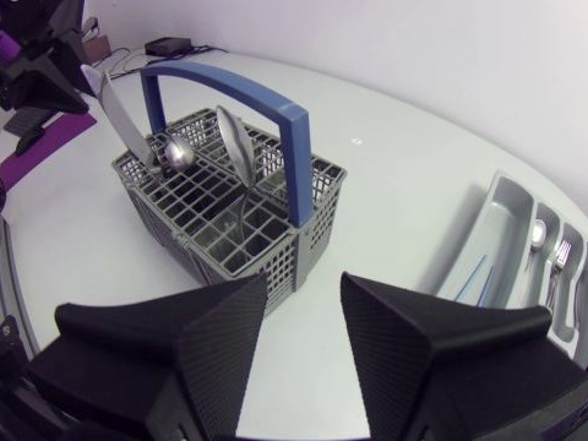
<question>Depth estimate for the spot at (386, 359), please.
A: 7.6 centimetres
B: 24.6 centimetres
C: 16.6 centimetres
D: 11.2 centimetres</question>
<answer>A: 7.6 centimetres</answer>
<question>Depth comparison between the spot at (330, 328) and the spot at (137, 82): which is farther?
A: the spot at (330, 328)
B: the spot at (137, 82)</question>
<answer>B: the spot at (137, 82)</answer>
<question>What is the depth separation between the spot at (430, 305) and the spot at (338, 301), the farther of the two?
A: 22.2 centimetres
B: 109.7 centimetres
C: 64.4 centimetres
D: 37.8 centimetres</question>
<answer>A: 22.2 centimetres</answer>
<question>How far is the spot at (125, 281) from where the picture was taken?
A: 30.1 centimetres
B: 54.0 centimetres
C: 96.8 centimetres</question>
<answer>A: 30.1 centimetres</answer>
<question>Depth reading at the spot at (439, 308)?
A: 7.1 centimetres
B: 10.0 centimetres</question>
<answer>A: 7.1 centimetres</answer>
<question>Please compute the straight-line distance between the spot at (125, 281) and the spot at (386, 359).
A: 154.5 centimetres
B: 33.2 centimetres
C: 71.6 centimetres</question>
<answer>B: 33.2 centimetres</answer>
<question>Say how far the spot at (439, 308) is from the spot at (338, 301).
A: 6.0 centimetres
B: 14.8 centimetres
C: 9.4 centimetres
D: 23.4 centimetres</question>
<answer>D: 23.4 centimetres</answer>
